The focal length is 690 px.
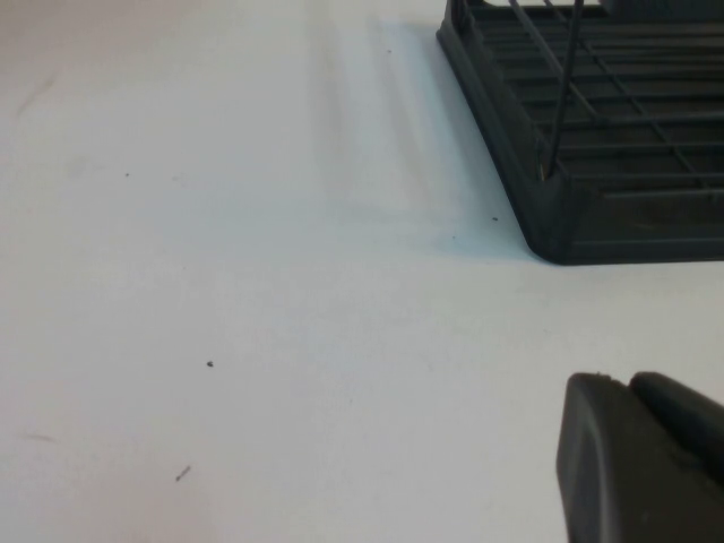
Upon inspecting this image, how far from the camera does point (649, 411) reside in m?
0.10

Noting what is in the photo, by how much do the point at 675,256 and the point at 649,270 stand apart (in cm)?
2.0

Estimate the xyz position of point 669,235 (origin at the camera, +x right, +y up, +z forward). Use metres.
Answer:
(0.144, 0.020, 0.329)

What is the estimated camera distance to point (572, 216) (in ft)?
1.05

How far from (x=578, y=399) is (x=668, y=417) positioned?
0.043 feet

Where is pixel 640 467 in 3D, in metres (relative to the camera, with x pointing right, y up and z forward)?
(0.033, -0.023, 0.083)

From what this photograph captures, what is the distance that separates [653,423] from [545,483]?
0.16m

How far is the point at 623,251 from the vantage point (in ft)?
1.09

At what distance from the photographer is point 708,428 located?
0.303 ft

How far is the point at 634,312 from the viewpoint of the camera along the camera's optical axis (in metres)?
0.31

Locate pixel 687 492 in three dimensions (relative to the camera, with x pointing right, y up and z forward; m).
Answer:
(0.035, -0.023, 0.075)

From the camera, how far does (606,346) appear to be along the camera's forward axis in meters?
0.29

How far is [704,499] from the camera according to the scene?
0.251 feet

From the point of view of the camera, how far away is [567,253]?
0.33 meters

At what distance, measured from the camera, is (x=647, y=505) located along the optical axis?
0.07 m
